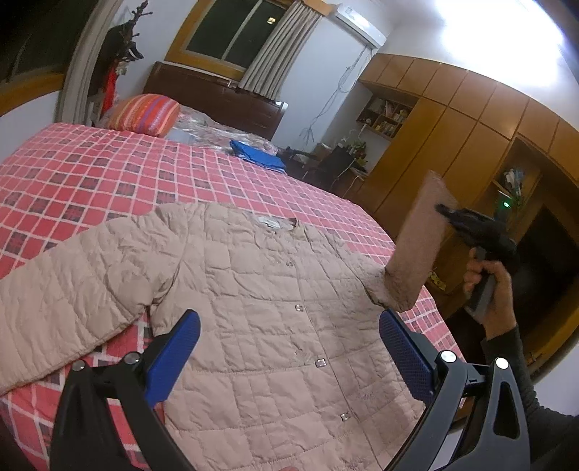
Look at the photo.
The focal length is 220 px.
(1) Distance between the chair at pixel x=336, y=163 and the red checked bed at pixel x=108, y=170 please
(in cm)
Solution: 239.3 cm
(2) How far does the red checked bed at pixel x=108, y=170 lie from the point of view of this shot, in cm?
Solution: 36.4 cm
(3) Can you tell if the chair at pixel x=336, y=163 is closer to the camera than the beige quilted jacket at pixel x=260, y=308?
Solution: no
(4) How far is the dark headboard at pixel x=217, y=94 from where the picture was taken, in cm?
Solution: 208.7 cm
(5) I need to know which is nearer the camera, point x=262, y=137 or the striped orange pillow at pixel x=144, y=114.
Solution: the striped orange pillow at pixel x=144, y=114
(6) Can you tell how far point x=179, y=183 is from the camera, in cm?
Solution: 46.5 cm
